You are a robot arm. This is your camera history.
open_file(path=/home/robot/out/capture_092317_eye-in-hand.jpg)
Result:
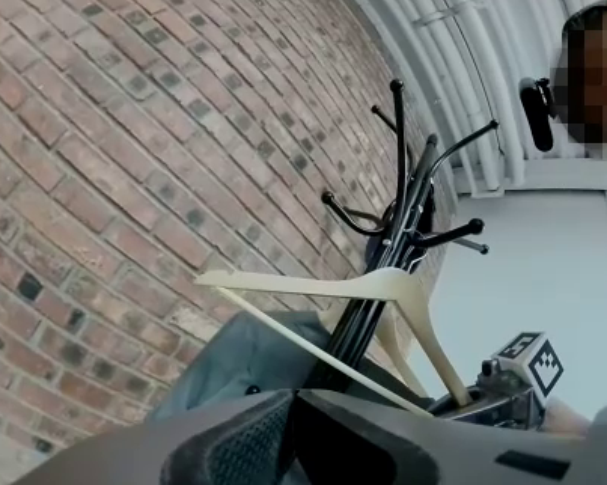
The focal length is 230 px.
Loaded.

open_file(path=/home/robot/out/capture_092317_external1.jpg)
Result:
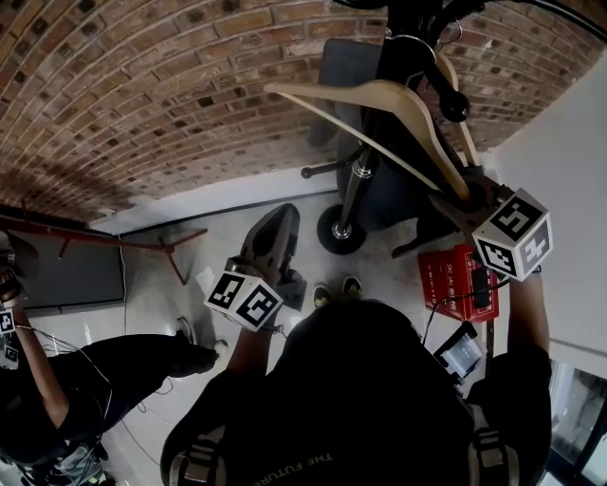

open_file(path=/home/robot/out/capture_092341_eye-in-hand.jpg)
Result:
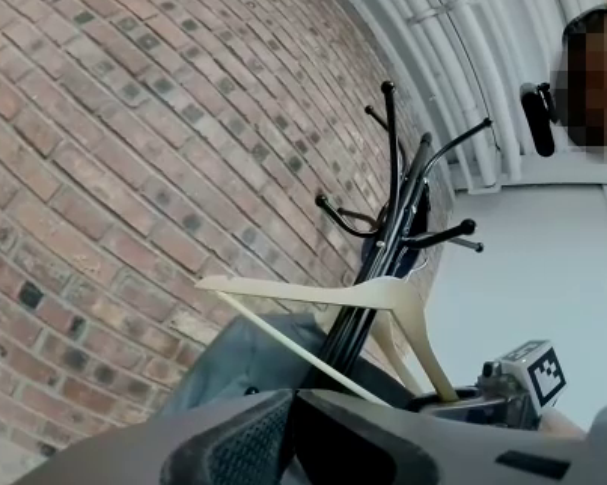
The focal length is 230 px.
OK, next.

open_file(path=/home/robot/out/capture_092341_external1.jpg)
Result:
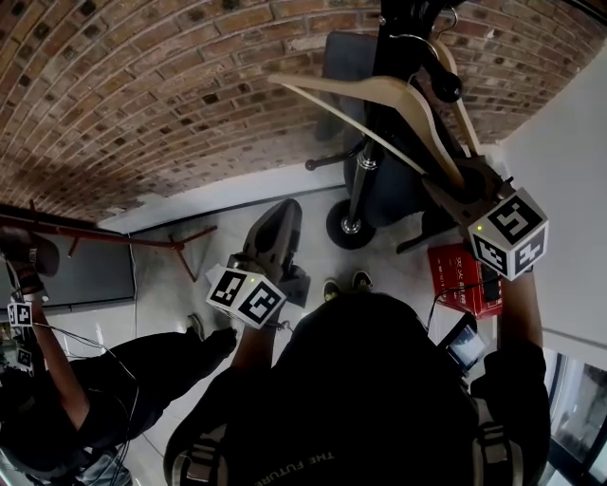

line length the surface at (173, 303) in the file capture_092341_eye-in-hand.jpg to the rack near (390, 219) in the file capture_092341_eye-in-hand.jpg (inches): 17
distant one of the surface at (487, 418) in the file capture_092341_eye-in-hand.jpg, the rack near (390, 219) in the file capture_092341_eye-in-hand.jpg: rack near (390, 219) in the file capture_092341_eye-in-hand.jpg
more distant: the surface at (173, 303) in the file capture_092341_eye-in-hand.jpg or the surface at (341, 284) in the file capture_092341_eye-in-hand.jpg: surface at (341, 284) in the file capture_092341_eye-in-hand.jpg
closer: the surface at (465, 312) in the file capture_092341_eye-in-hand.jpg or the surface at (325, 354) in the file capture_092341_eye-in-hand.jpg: surface at (325, 354) in the file capture_092341_eye-in-hand.jpg
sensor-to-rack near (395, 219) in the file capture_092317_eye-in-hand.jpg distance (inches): 14
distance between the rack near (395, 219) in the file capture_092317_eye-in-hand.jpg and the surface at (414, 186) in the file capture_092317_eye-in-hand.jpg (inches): 5
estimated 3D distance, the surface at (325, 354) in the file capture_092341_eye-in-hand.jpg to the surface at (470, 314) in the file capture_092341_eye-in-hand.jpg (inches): 45
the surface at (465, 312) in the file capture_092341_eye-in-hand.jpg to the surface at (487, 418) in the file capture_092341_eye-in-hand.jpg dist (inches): 44
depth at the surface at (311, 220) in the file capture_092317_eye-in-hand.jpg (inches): 25
